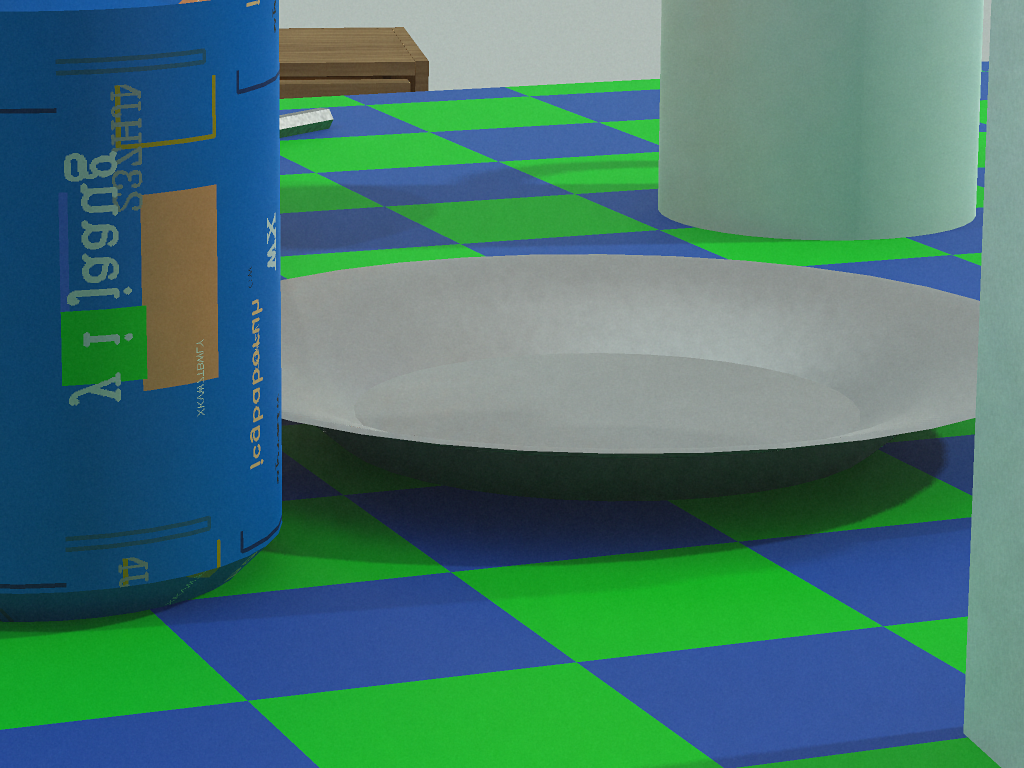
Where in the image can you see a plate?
(621, 371)

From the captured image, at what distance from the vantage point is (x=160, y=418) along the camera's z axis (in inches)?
20.41

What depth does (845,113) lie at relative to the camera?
2.636ft

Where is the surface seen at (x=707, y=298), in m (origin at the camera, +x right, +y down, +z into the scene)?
(0.037, -0.016, 0.691)

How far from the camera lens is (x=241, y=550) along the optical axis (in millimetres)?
535

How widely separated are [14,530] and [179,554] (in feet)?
0.081

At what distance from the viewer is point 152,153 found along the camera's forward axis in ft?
1.670

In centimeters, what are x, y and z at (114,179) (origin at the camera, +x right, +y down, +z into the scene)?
(-5.5, -2.8, 50.7)

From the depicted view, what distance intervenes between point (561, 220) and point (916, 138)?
0.272 feet

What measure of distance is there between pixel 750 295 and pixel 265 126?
0.595 feet

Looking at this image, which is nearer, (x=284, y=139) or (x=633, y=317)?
(x=633, y=317)

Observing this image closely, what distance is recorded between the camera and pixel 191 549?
526 mm

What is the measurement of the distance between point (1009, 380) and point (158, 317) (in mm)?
126

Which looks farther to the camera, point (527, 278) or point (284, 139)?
point (284, 139)

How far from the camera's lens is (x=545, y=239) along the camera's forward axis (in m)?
0.808

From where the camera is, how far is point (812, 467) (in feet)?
1.958

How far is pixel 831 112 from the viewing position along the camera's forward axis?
2.635 feet

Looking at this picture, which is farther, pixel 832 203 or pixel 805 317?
pixel 832 203
